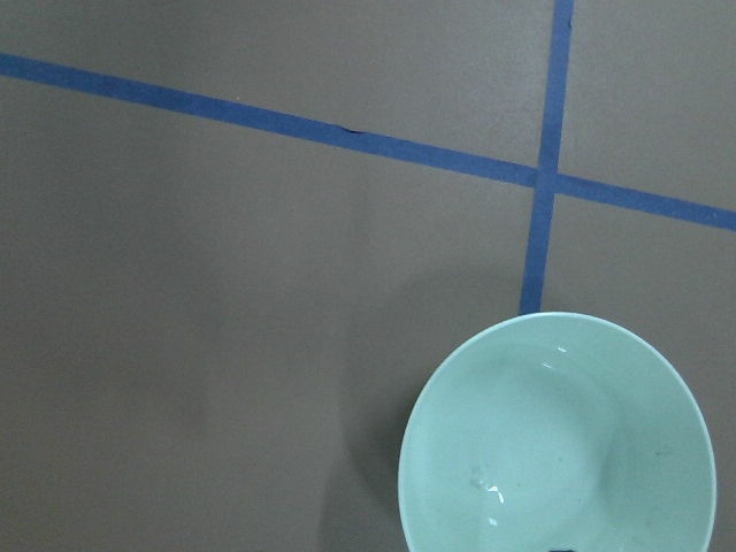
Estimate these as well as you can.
Is the spot at <355, 104> in excess of 40 cm from the lens? Answer in JSON.
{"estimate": false}
How far does the camera sit from the spot at <651, 388> in cm? Round it. Answer in JSON.
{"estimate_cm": 21}
How much distance separates the camera from the spot at <163, 335> in cm? Round it. Answer in JSON.
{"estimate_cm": 23}
how far away is the spot at <543, 61> from the camera in this shot
Give it in cm. Round it. Answer in JSON.
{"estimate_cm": 26}
Depth to the spot at <44, 78>, please. Give it in cm. Round it. Answer in JSON.
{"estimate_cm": 24}
Report the depth value at the spot at <452, 419>. Give it in cm. Round it. Answer in JSON.
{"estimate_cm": 23}
How far is the spot at <499, 21> from me, looking through this camera in cm? Round it. Answer in JSON.
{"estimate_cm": 26}
Can you measure the spot at <44, 78> to the spot at <452, 419> in cm? Round it. Answer in JSON.
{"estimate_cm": 23}
